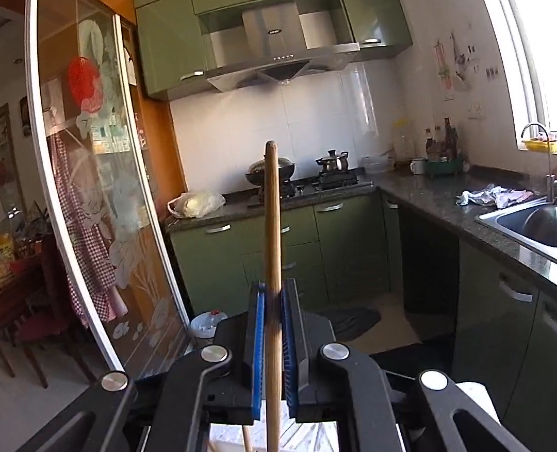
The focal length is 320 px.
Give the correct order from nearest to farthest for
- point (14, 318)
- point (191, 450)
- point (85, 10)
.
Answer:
point (191, 450), point (85, 10), point (14, 318)

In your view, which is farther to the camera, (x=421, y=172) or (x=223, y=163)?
(x=223, y=163)

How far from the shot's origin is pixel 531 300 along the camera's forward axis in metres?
0.54

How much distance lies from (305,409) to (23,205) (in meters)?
3.44

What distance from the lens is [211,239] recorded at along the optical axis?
1.84 metres

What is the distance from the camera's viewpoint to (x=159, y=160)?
194.3 cm

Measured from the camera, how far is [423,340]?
1.39 metres

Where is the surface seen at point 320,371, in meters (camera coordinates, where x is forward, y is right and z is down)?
(0.077, 0.011, 0.038)

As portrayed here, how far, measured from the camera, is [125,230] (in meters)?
1.42

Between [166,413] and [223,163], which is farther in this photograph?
[223,163]

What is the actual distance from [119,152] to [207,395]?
1.65m

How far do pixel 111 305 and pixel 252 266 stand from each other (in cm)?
90.4

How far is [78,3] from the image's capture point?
1033 millimetres

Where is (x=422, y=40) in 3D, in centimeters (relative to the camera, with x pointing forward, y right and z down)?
(161.0, 92.4, -115.6)

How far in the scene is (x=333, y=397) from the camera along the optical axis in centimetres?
6.8

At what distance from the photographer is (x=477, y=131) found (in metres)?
1.41

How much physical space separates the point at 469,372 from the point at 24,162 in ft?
11.76

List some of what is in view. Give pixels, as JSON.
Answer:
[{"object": "wooden chopstick", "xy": [272, 236]}]
